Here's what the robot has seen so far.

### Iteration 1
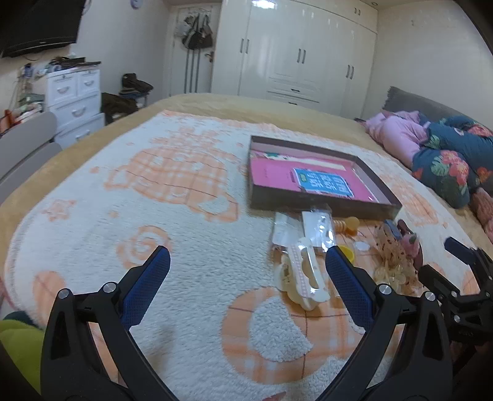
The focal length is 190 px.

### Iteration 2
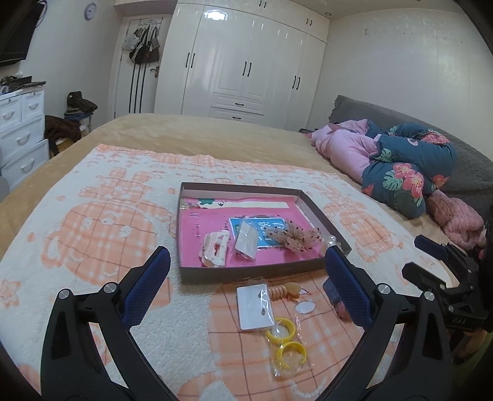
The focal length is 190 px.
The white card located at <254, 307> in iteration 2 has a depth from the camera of 20 centimetres.
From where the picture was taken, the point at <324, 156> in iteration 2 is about 118 centimetres away.

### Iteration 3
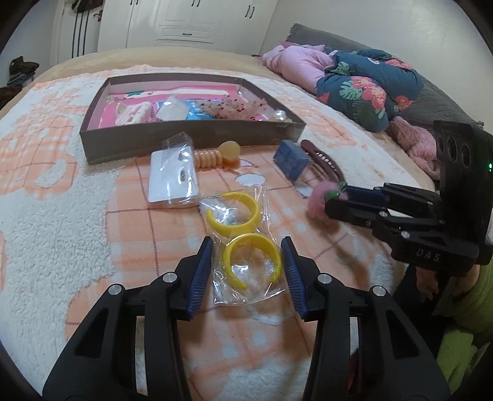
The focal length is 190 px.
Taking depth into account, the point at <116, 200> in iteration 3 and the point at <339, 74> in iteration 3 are 92 centimetres apart.

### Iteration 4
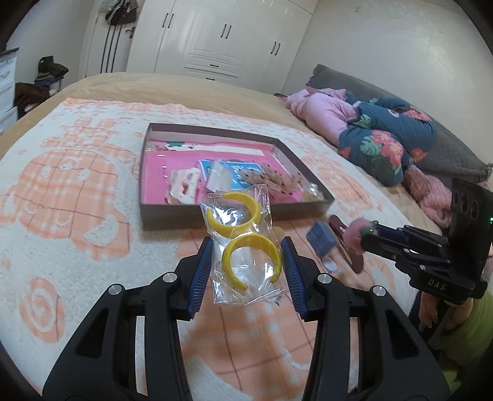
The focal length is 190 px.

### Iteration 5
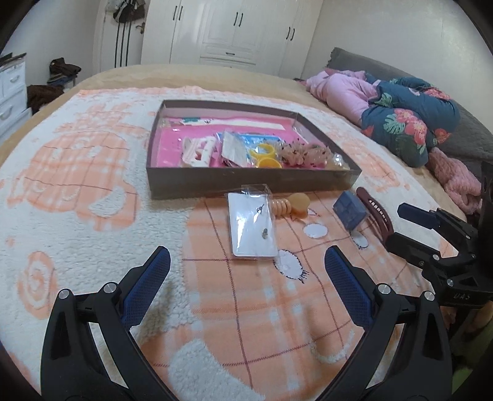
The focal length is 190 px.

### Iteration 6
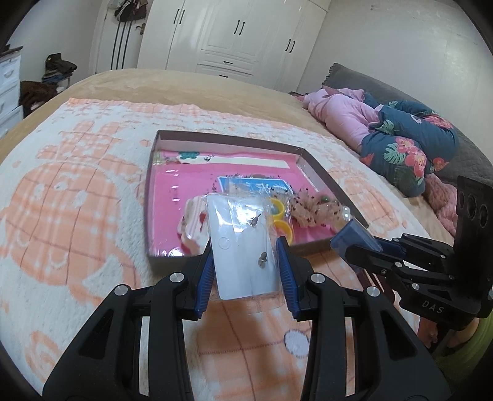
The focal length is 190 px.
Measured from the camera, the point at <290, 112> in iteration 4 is 124 centimetres away.
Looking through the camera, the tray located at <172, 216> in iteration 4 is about 19 centimetres away.
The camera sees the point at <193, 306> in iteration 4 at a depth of 7 centimetres.
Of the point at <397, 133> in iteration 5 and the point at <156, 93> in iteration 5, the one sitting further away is the point at <397, 133> in iteration 5.
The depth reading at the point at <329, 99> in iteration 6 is 89 centimetres.
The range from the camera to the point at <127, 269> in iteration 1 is 15 centimetres.
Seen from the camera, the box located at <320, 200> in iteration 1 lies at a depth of 26 centimetres.
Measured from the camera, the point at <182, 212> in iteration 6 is 22 centimetres away.
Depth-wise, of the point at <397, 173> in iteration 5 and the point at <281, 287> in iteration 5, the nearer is the point at <281, 287> in iteration 5.
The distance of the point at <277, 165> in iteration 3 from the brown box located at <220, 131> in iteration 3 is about 8 centimetres.
